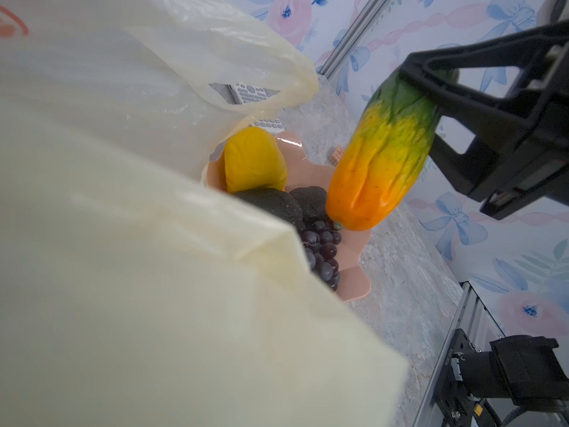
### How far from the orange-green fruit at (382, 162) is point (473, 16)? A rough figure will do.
roughly 71 cm

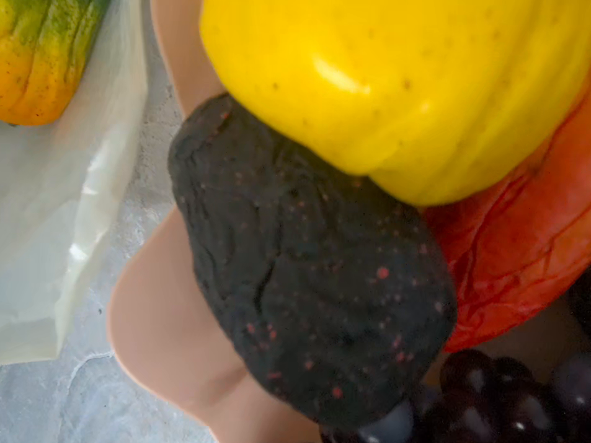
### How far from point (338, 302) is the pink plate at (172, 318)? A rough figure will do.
roughly 8 cm

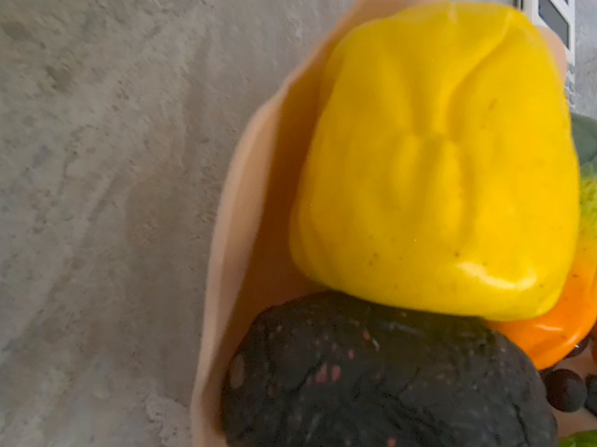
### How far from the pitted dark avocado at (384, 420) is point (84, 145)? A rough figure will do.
roughly 11 cm

